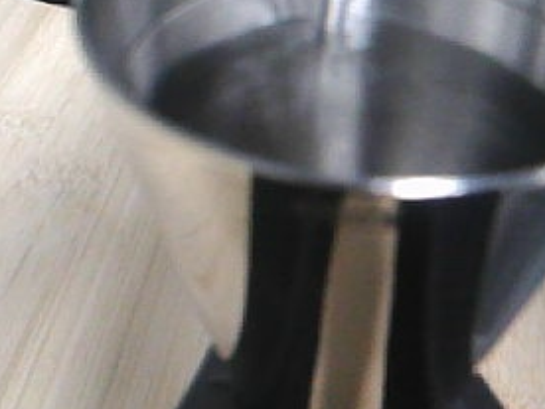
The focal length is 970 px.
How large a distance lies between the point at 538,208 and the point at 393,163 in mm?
40

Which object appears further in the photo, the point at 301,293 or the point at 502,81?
the point at 502,81

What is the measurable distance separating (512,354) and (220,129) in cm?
13.8

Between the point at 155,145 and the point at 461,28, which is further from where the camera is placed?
the point at 461,28

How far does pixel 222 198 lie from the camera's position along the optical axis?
7.2 cm

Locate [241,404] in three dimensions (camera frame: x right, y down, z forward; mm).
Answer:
(-3, 19, 95)

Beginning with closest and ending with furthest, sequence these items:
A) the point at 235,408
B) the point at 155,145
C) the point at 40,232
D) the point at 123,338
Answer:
the point at 155,145, the point at 235,408, the point at 123,338, the point at 40,232

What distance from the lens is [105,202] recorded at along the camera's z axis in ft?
0.831

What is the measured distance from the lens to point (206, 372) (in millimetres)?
99

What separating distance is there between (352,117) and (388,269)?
0.142ft

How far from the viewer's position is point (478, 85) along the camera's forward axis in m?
0.109

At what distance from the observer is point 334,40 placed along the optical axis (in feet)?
0.370

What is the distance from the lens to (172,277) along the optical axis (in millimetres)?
234

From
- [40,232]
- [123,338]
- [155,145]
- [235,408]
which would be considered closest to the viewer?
[155,145]

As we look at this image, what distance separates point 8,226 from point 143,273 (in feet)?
0.120

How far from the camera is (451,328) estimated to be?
0.260 feet

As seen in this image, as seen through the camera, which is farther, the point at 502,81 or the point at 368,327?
the point at 502,81

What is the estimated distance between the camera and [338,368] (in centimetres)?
8.2

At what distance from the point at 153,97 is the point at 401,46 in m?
0.031

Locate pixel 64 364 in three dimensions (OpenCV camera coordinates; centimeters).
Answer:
(-4.4, 3.4, 21.3)

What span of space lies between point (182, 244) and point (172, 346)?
14.0 cm

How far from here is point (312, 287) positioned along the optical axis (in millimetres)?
75

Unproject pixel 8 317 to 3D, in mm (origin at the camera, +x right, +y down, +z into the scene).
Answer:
(-58, 24, 222)
